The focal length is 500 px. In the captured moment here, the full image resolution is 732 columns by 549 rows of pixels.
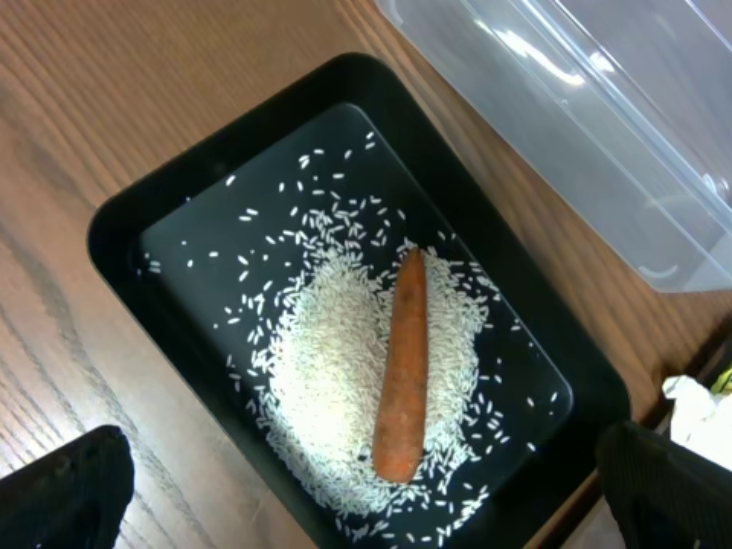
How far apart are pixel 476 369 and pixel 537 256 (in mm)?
88

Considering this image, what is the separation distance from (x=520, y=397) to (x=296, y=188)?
0.621 ft

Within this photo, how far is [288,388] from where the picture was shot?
0.911 feet

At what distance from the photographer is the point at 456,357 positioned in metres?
0.30

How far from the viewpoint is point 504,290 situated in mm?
314

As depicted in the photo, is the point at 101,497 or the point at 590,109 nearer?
the point at 101,497

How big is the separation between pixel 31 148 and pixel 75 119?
0.091 feet

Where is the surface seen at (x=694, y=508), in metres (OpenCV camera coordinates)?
(0.044, 0.031, 0.066)

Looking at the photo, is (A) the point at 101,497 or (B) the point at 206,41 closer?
(A) the point at 101,497

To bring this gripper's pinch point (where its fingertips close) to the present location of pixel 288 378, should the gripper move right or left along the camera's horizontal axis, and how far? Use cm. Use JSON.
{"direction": "left", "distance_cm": 4.2}

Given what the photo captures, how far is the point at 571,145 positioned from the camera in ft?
0.95

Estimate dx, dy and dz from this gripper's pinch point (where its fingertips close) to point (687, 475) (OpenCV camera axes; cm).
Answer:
(4.6, -0.6, -2.7)

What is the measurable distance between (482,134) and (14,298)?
292 mm

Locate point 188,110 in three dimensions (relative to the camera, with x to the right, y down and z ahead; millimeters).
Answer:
(-104, -96, 288)

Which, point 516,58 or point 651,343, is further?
point 651,343

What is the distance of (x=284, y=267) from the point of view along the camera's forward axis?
28.5 centimetres

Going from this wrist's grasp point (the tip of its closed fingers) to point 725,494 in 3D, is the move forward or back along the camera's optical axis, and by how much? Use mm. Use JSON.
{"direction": "back", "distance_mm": 32}

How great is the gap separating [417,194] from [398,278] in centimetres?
5.7

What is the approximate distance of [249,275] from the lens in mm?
281

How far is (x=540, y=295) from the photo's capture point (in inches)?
11.69

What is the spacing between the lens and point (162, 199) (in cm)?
26.1

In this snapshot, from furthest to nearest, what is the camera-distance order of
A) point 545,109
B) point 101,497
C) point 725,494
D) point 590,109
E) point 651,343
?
point 651,343 → point 545,109 → point 590,109 → point 101,497 → point 725,494

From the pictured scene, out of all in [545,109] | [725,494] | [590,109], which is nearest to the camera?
[725,494]

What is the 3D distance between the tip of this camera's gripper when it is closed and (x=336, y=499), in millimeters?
204

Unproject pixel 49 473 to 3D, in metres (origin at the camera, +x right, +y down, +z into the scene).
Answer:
(-0.048, 0.030, 0.074)

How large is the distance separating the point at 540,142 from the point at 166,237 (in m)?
0.23

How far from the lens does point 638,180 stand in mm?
271
